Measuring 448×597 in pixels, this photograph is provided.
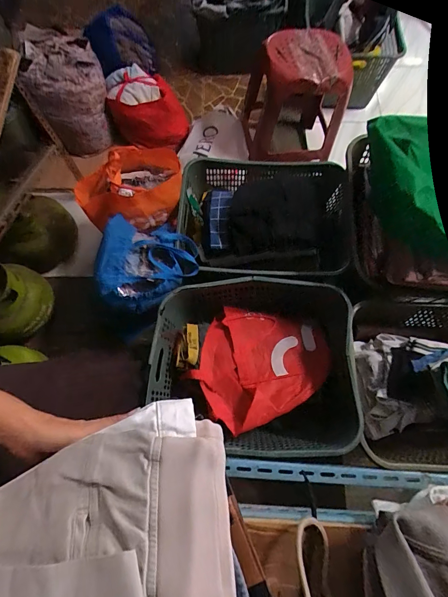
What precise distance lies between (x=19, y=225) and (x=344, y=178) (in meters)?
1.125

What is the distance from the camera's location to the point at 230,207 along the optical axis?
41.03 inches

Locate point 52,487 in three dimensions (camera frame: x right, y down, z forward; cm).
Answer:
(-15.7, 17.3, 30.4)

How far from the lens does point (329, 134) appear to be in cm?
143.7

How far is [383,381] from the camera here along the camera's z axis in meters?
0.888

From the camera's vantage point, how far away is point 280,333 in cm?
104.1

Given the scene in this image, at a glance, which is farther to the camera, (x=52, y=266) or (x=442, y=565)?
(x=52, y=266)

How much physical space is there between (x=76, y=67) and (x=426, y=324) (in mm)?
1734

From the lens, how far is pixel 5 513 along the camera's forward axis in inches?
12.31

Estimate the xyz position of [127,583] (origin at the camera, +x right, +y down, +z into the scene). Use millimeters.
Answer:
(-70, 206, 240)

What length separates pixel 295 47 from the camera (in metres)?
1.273

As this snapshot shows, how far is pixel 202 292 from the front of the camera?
3.238 ft

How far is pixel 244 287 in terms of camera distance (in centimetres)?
100.8

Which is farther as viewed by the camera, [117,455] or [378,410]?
[378,410]

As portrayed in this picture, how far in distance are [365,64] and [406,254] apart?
109.6 cm

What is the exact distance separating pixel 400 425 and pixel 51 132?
1624mm

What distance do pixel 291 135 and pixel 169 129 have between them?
664 mm

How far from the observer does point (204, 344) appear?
98.8cm

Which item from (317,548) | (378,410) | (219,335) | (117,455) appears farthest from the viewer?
(219,335)

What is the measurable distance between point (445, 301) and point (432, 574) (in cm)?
81.6

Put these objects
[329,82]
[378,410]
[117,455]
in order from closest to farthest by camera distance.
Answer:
[117,455]
[378,410]
[329,82]

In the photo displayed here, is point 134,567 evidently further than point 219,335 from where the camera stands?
No

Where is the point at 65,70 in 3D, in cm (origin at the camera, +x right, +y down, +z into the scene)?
(-68.9, -99.0, 144.9)
